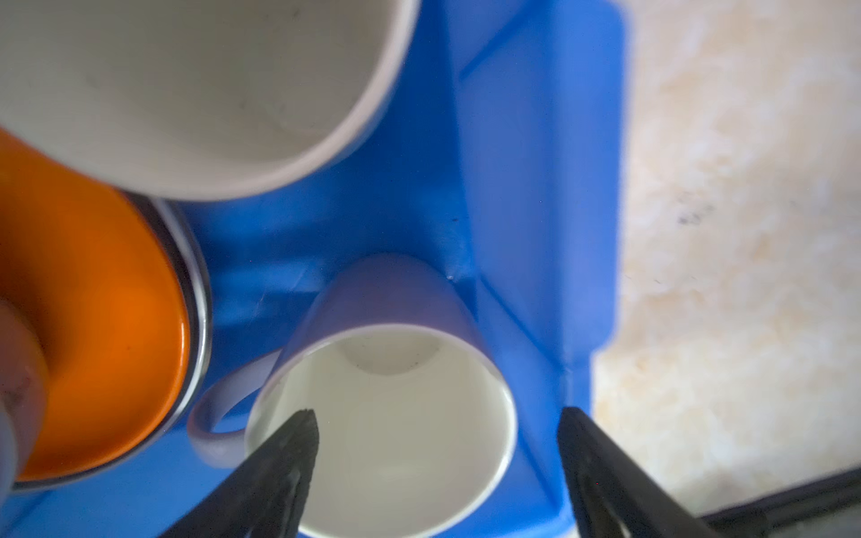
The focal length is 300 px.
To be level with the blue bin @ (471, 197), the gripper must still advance 0.098 meters.
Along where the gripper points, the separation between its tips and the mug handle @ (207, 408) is 0.028 meters.
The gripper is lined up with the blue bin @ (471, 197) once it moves 0.023 meters to the right and 0.043 meters up.
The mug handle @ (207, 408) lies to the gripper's left.
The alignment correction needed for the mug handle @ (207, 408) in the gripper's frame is 0.095 meters to the left and 0.024 meters down.
